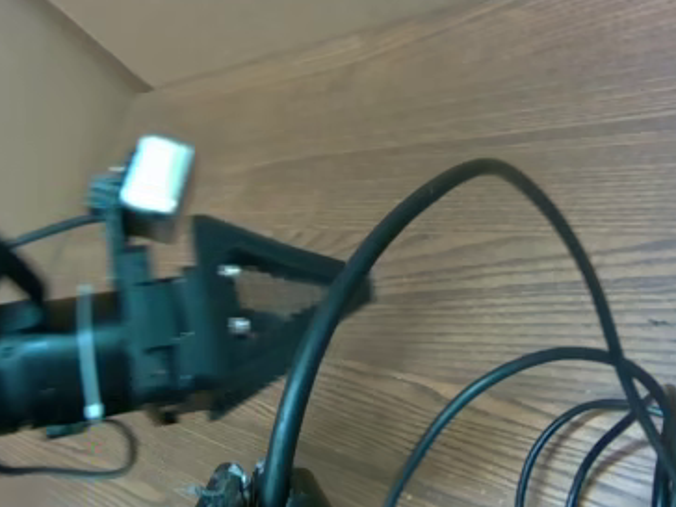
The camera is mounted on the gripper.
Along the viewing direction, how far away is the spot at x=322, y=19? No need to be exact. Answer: 28 in.
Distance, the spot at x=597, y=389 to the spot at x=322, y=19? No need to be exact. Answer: 20 in.
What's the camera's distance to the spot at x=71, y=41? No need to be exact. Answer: 37 in.
